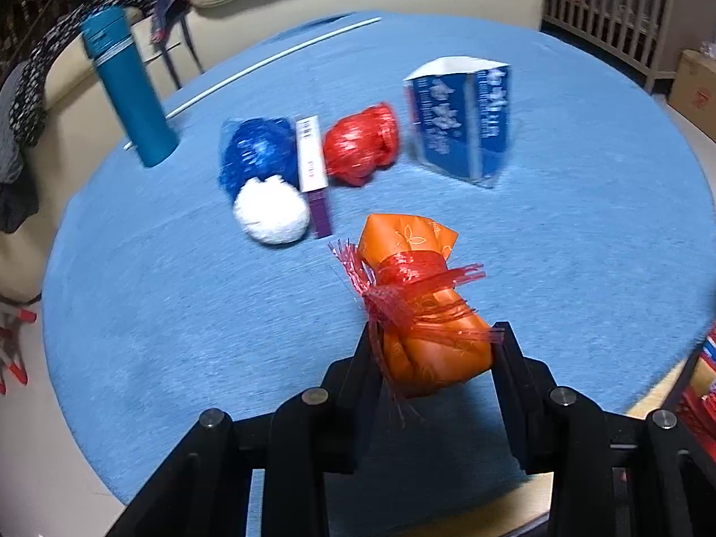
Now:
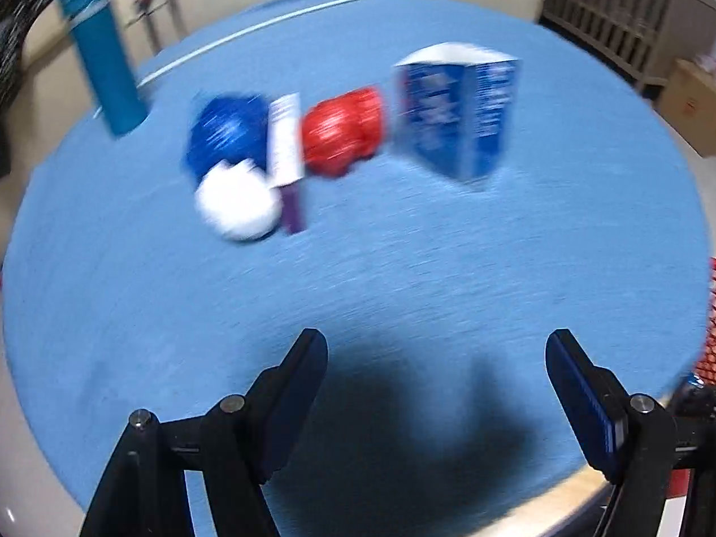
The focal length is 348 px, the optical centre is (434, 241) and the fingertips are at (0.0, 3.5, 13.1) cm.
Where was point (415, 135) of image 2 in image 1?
[429, 142]
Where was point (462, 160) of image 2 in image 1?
[472, 160]
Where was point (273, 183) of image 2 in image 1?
[305, 190]
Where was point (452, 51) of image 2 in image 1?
[455, 62]
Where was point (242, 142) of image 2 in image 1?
[271, 159]
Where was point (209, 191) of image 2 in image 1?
[247, 202]
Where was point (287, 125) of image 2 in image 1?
[314, 141]
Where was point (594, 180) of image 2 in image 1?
[600, 169]
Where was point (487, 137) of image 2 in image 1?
[491, 138]
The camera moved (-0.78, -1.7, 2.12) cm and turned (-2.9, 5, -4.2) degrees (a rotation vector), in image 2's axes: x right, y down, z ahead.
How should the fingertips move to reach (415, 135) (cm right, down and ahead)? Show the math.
Match in image 1: (429, 142)
Lens distortion: small
Corrected for the turn = (429, 142) rotated by (2.9, -5, 4.2) degrees = (406, 121)
Shift in y = 121 - 135 = -14 px
Pixels from centre = 121 - 241 = -120 px
Depth = (focal length · move down - pixels from centre · move ahead) / shift = (348 · (-1.7) - (-120) · 2.12) / (-14) = (-591.6 - (-254.4)) / (-14) = -337.2 / (-14) = 24.1 cm
Right of the camera ≈ -1.3 cm
Down from the camera ≈ -7.6 cm
Offset = (right, down, depth) - fingertips = (-1.3, -7.6, 24.1) - (0.0, 3.5, 13.1) = (-1.3, -11.1, 11.0) cm
Would closing now pinch that exact spot? no
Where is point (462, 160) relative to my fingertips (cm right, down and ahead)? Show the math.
Match in image 1: (472, 160)
Lens distortion: small
Corrected for the turn = (472, 160) rotated by (2.9, -5, 4.2) degrees = (448, 144)
Shift in y = 144 - 160 = -16 px
Pixels from centre = 144 - 241 = -97 px
Depth = (focal length · move down - pixels from centre · move ahead) / shift = (348 · (-1.7) - (-97) · 2.12) / (-16) = (-591.6 - (-205.64)) / (-16) = -385.96 / (-16) = 24.1 cm
Right of the camera ≈ 2.0 cm
Down from the camera ≈ -5.8 cm
Offset = (right, down, depth) - fingertips = (2.0, -5.8, 24.1) - (0.0, 3.5, 13.1) = (2.0, -9.3, 11.0) cm
Would closing now pinch that exact spot? no
